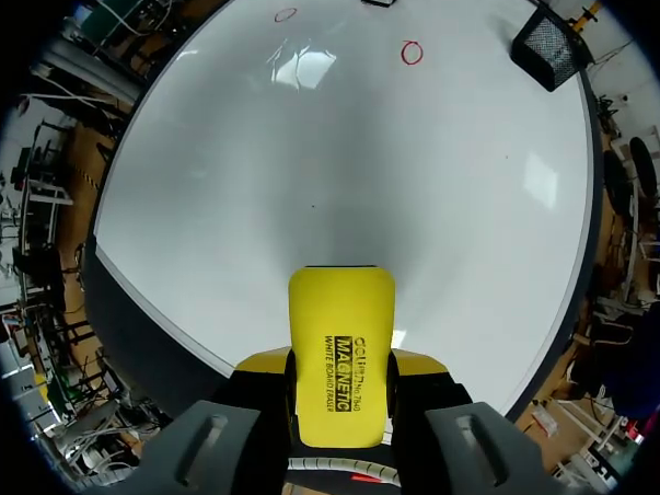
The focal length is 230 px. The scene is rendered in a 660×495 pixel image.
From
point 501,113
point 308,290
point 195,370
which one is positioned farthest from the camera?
point 195,370

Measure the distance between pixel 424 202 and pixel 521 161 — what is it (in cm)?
11.7

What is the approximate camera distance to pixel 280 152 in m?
0.171

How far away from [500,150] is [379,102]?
11.6 centimetres

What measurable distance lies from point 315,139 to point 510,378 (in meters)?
0.293

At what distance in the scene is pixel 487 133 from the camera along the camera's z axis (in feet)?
0.497

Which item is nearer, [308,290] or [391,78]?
[308,290]

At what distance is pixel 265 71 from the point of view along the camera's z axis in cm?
17.2

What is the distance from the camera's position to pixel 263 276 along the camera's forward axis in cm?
17.4

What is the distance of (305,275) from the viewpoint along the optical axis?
0.352 ft

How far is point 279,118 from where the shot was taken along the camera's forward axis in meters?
0.171

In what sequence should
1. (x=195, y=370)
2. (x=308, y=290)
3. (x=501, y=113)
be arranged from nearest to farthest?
(x=308, y=290) → (x=501, y=113) → (x=195, y=370)

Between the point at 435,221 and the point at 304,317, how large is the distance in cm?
11.8

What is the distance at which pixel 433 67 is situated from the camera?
15.5 centimetres

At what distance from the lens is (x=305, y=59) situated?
0.168 metres

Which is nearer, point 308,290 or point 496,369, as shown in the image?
point 308,290

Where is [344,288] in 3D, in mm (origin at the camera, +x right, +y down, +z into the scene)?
(6, 19, 105)

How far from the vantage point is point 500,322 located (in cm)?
15.4

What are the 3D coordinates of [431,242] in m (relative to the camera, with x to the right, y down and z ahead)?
(0.076, -0.004, 0.160)

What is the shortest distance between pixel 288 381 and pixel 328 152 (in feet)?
0.506

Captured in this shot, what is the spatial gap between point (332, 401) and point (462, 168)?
0.613 ft

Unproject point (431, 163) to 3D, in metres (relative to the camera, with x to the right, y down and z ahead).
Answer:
(0.078, -0.066, 0.159)

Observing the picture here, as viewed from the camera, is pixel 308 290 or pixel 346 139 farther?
pixel 346 139
